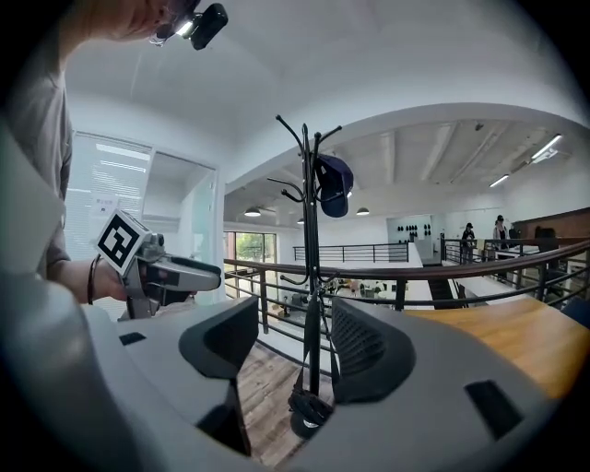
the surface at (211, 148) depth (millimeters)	1723
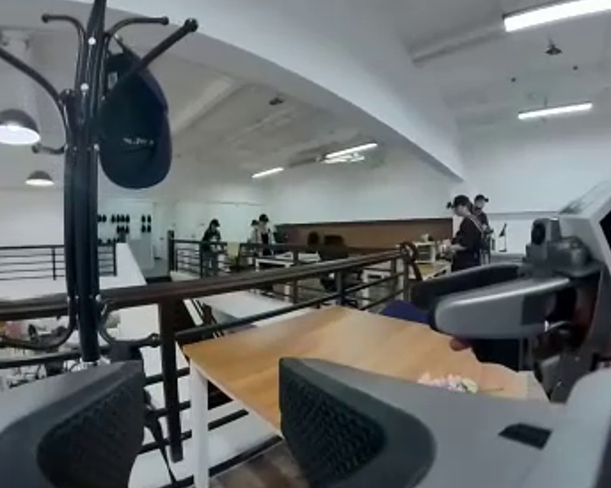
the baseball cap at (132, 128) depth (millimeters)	391
